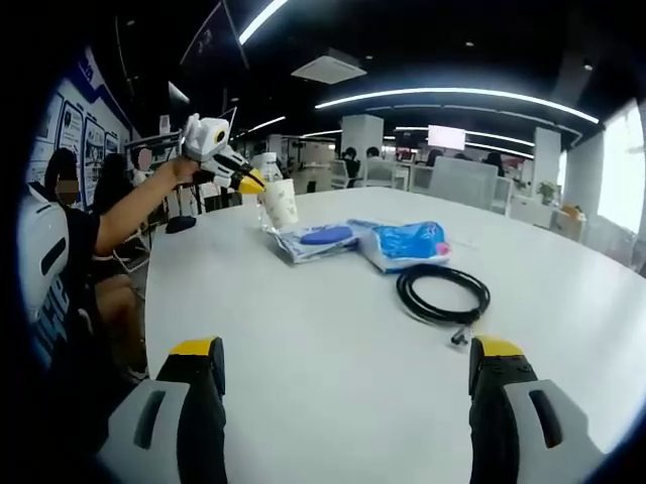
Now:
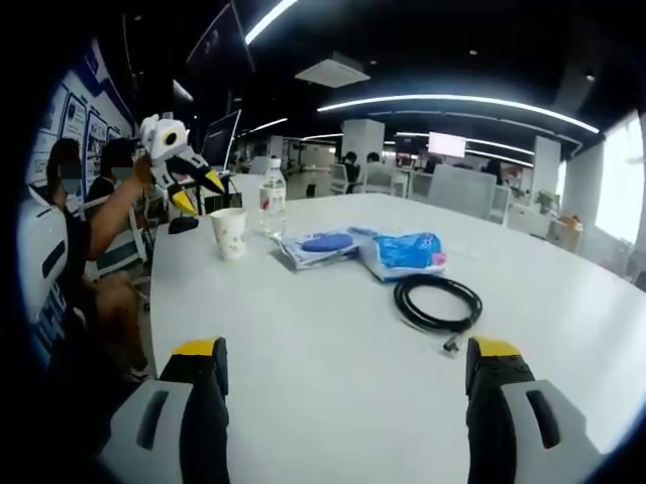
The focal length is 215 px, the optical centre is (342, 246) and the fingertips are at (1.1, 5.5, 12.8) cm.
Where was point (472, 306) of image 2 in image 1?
[480, 296]
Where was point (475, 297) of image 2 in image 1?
[483, 288]
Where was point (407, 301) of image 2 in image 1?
[411, 293]
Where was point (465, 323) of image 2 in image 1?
[474, 314]
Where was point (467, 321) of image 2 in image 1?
[476, 312]
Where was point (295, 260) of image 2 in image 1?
[293, 254]
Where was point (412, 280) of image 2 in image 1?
[415, 271]
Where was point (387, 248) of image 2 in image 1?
[388, 238]
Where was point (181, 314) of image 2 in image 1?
[178, 312]
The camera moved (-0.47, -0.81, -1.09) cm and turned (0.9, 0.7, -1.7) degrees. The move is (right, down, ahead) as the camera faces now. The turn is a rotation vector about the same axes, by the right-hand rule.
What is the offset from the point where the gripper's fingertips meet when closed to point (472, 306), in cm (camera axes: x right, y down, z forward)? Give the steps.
In image 1: (480, 296)
Lens distortion: too large to triangulate
Estimated depth ≈ 26.6 cm
Right of the camera ≈ 19.2 cm
Down from the camera ≈ 8.8 cm
Offset = (right, down, depth) - fingertips = (19.2, 8.8, 26.6) - (1.1, 5.5, 12.8) = (18.1, 3.3, 13.8) cm
Between the fingers? no
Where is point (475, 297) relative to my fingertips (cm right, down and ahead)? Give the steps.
In image 1: (483, 288)
Lens distortion: too large to triangulate
Estimated depth ≈ 27.2 cm
Right of the camera ≈ 20.2 cm
Down from the camera ≈ 7.8 cm
Offset = (right, down, depth) - fingertips = (20.2, 7.8, 27.2) - (1.1, 5.5, 12.8) = (19.1, 2.3, 14.4) cm
Between the fingers? no
